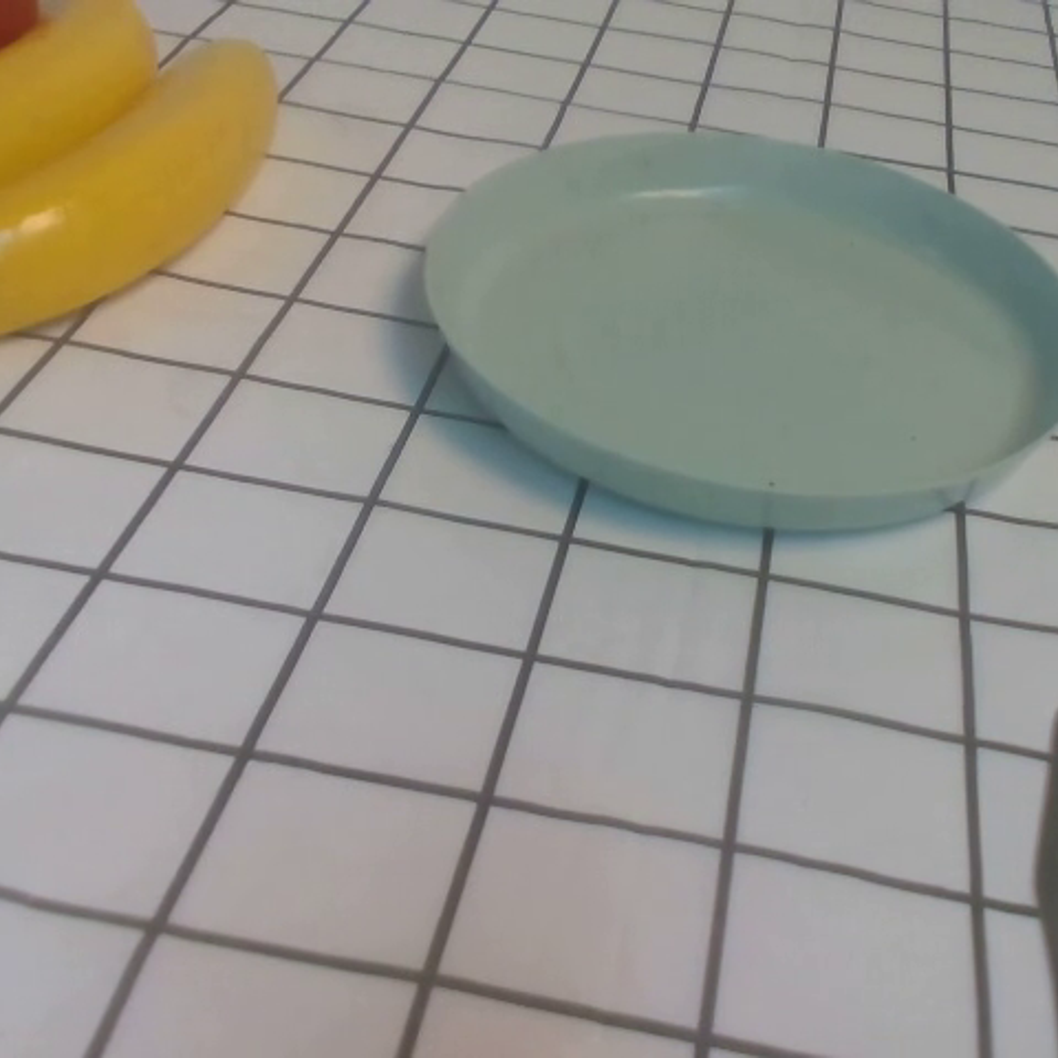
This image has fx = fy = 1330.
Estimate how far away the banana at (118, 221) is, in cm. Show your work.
Physical span ≈ 3.7 cm
Edge pixels: (75, 152), (149, 269)
Apparent span = √((149 - 75)² + (269 - 152)²) = 138 px
Distance from the camera = focal length · physical span / apparent span = 1330 · 3.7 / 138 = 35.7 cm
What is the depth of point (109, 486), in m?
0.335
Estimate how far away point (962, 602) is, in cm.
33.3
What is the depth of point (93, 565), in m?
0.316
